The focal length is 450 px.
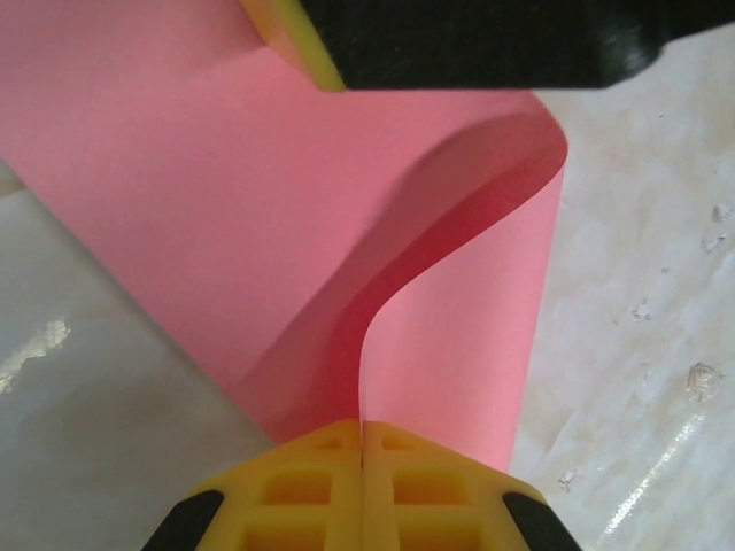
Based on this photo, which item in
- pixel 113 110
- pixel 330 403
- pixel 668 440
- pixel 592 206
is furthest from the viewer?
pixel 668 440

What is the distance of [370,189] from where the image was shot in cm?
10.1

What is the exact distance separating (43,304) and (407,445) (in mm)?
69

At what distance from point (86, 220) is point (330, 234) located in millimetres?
46

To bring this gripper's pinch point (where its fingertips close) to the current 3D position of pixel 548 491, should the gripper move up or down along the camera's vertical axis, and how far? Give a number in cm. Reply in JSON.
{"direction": "down", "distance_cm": 2.8}

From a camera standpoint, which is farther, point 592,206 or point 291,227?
point 592,206

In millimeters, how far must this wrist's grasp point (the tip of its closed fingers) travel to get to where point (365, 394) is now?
13

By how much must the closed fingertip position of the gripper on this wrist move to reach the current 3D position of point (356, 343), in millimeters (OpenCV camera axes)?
(-2, -19, 10)

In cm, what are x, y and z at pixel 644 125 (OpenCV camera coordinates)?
(8.3, -4.5, 13.1)

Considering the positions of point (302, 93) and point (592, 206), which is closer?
point (302, 93)

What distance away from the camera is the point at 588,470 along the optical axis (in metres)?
0.137

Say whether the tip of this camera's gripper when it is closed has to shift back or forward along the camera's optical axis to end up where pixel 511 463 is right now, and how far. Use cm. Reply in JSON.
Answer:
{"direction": "forward", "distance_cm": 3.2}

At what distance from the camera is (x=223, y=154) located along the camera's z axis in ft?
0.287

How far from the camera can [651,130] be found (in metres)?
0.132

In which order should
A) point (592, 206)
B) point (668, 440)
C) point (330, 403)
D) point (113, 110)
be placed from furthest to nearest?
point (668, 440), point (592, 206), point (330, 403), point (113, 110)

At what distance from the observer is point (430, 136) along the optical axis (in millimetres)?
105

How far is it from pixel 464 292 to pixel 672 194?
0.269ft

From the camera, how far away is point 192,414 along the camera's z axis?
3.62 inches

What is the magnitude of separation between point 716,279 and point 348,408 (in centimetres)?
13.5

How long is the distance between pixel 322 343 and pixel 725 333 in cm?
14.7

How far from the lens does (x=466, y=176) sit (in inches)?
4.33

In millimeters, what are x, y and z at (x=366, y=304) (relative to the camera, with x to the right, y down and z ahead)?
(2, 6, 104)

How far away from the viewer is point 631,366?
0.140 meters

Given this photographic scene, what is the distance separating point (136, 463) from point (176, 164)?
5.9cm

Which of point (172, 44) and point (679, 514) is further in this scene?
point (679, 514)

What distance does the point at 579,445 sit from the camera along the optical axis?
135 mm

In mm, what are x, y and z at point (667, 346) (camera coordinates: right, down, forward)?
(100, 22, 145)
